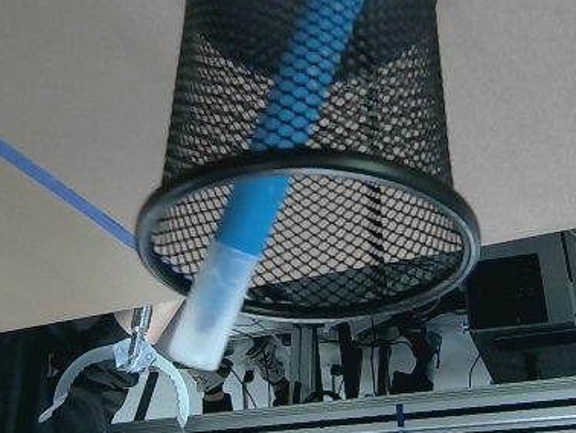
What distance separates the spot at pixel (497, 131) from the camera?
about 11.4 in
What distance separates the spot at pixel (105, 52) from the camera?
about 10.1 in
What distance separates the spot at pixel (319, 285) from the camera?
about 8.8 in
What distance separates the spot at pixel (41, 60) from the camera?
about 10.3 in
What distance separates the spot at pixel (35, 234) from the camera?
about 15.0 in
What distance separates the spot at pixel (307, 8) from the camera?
about 7.1 in
